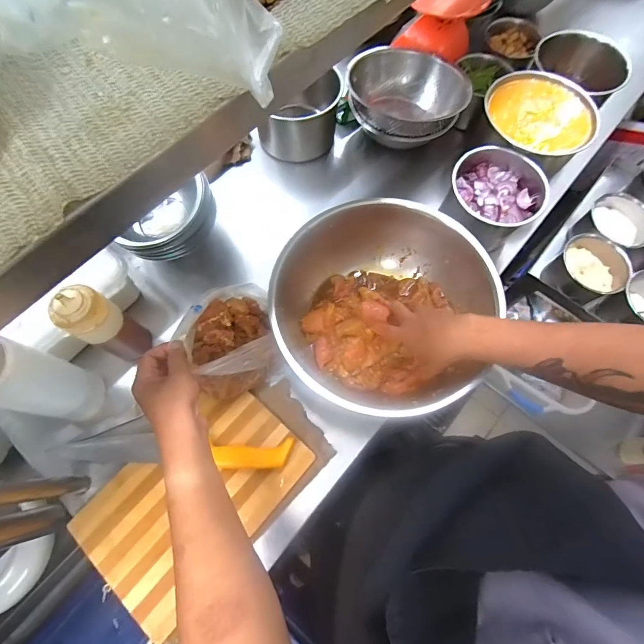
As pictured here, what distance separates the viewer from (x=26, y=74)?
25.9 centimetres

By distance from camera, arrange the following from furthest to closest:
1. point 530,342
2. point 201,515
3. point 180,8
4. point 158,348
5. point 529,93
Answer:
point 529,93
point 158,348
point 530,342
point 201,515
point 180,8

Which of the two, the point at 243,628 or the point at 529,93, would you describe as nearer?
the point at 243,628

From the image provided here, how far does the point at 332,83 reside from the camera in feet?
2.297

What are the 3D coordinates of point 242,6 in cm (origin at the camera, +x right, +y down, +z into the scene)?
(-4.4, -17.3, 20.0)

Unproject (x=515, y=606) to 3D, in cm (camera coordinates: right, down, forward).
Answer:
(11.9, 17.6, 22.5)

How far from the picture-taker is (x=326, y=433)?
0.574 metres

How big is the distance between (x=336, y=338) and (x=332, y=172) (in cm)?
38.0

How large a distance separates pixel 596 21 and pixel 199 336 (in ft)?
4.823

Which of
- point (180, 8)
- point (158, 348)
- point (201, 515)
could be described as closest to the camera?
point (180, 8)

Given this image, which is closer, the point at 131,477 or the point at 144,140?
the point at 144,140

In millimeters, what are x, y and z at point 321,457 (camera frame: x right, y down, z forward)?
(-1, 202, 544)

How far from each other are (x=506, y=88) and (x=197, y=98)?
2.121 ft

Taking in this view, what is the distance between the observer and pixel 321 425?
22.81 inches

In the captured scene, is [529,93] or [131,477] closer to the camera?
[131,477]

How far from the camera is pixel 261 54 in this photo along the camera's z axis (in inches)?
8.51

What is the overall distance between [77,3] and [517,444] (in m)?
0.455

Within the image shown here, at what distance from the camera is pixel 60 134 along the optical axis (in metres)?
0.241

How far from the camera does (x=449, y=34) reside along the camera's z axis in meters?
0.761

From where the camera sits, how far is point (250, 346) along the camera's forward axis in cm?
50.8

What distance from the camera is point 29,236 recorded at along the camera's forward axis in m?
0.212

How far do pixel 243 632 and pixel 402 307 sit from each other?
1.396 feet

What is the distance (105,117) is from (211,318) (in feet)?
0.990
